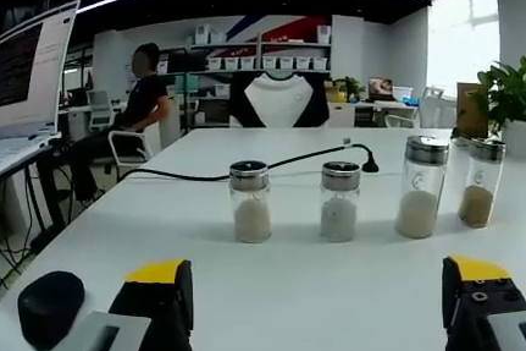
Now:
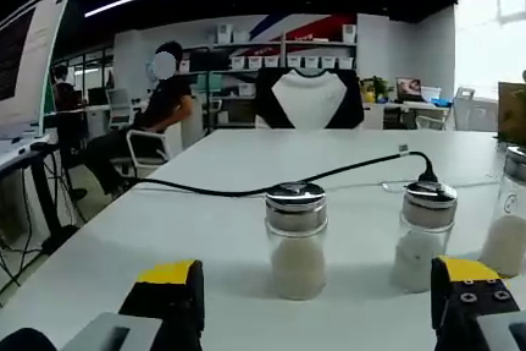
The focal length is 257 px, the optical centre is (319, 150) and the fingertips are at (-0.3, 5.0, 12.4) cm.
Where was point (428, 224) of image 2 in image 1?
[339, 189]
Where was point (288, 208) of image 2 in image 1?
[243, 174]
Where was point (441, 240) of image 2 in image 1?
[352, 201]
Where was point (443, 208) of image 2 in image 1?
[348, 176]
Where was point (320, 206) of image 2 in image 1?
[263, 173]
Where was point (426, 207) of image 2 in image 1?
[336, 176]
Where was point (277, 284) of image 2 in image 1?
[238, 232]
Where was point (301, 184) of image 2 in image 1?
[259, 163]
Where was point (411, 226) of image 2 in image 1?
[331, 193]
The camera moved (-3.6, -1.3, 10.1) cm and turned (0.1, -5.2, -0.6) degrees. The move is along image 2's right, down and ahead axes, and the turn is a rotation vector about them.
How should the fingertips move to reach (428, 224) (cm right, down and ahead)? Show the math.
Match in image 1: (339, 189)
Lens distortion: too large to triangulate
Depth by eye ≈ 17.6 cm
Right of the camera ≈ 8.3 cm
Down from the camera ≈ 5.6 cm
Offset = (right, down, depth) − fingertips = (8.3, 5.6, 17.6) − (-0.3, 5.0, 12.4) = (8.6, 0.6, 5.2) cm
Would closing now pinch that exact spot? no
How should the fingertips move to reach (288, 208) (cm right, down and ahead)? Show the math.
Match in image 1: (243, 174)
Lens distortion: small
With the camera's turn undone = (243, 174) rotated by (-0.1, 5.2, 0.6) degrees = (268, 173)
Parallax in y = 173 − 208 = -35 px
Pixels from centre = 173 − 150 = 23 px
Depth = (focal length × move down − pixels from centre × move ahead) ÷ parallax = (257 × (-1.3) − 23 × 10.1) ÷ (-35) = (-334.1 − 232.3) ÷ (-35) = -566.4 ÷ (-35) = 16.2 cm
Right of the camera ≈ -2.0 cm
Down from the camera ≈ 3.8 cm
Offset = (right, down, depth) − fingertips = (-2.0, 3.8, 16.2) − (-0.3, 5.0, 12.4) = (-1.7, -1.2, 3.8) cm
Would closing now pinch that exact spot? no
